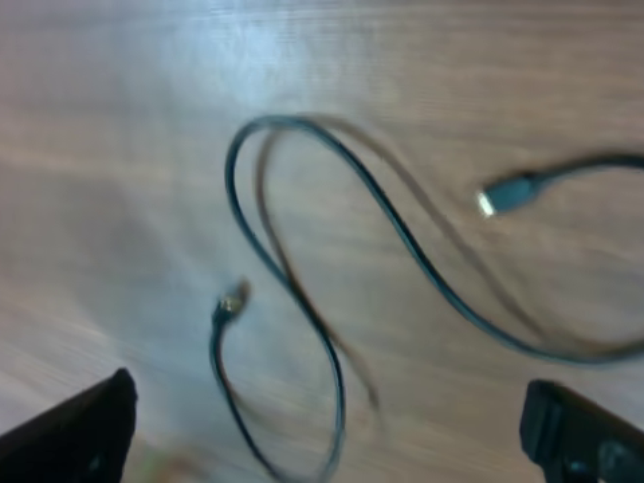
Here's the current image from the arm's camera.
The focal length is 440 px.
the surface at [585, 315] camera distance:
22cm
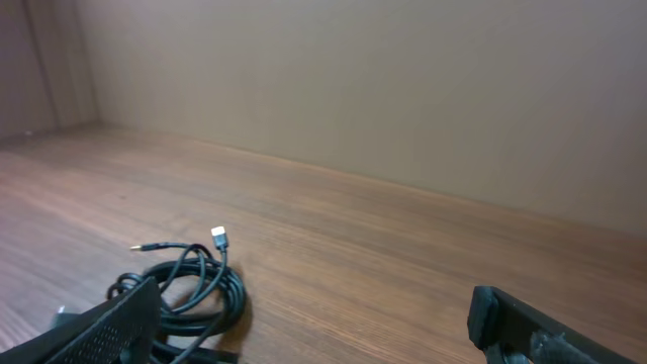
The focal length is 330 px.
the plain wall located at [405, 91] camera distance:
57cm
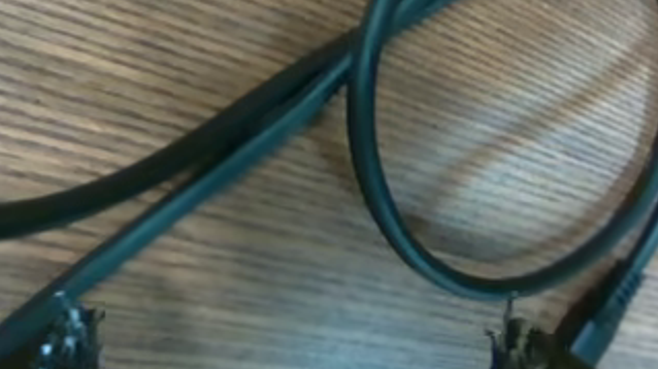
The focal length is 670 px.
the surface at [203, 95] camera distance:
13cm
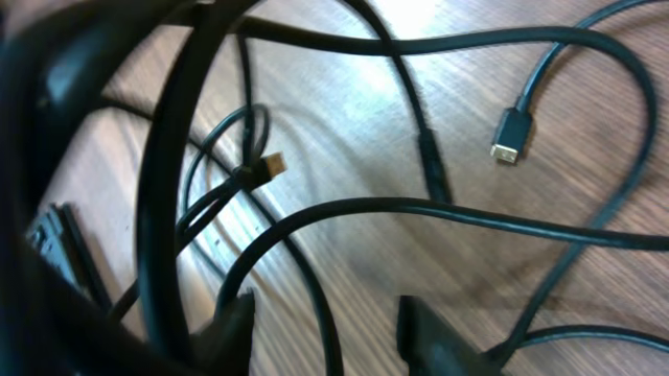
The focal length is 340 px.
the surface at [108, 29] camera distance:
6cm
